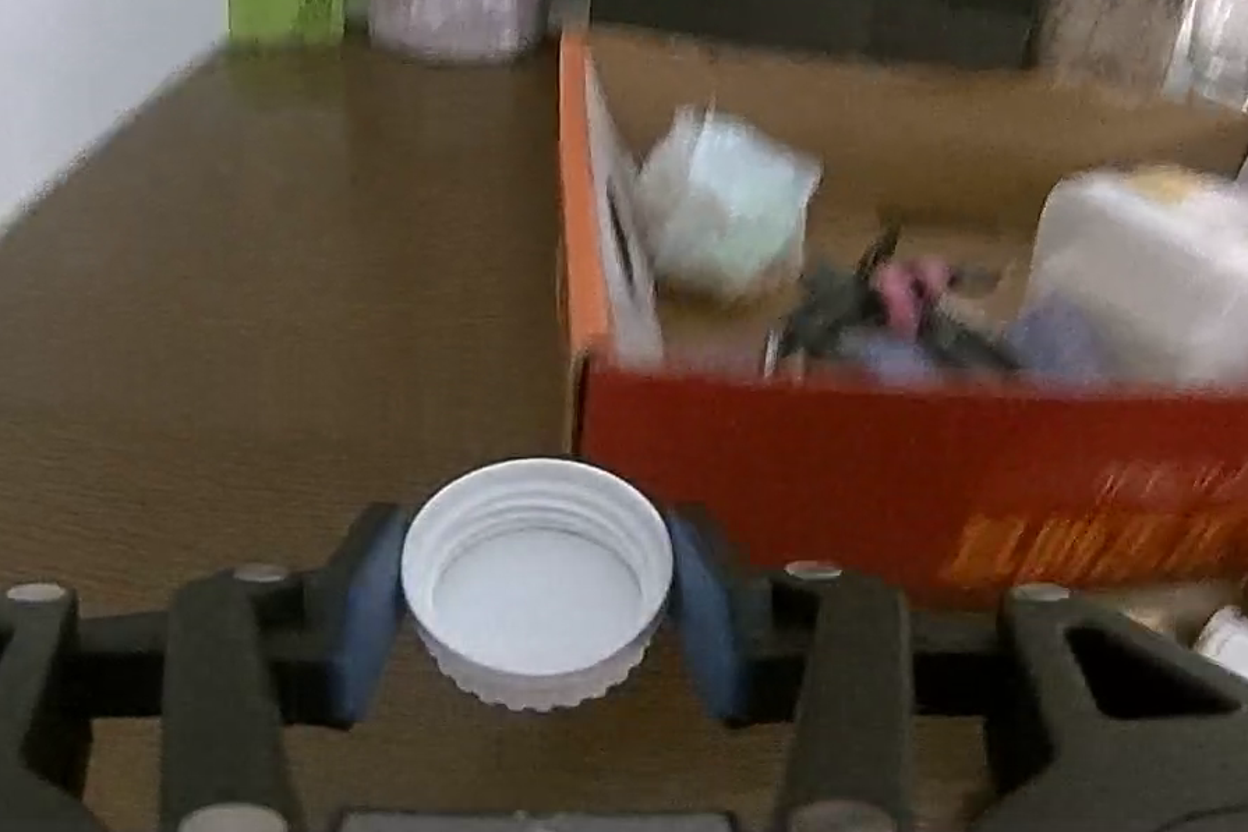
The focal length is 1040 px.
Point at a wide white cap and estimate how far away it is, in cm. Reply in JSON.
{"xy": [537, 567], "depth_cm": 12.8}
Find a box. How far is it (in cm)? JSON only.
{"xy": [955, 492], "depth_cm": 20.6}
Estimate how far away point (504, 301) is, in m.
0.358
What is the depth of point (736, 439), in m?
0.200
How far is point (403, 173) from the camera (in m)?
0.450
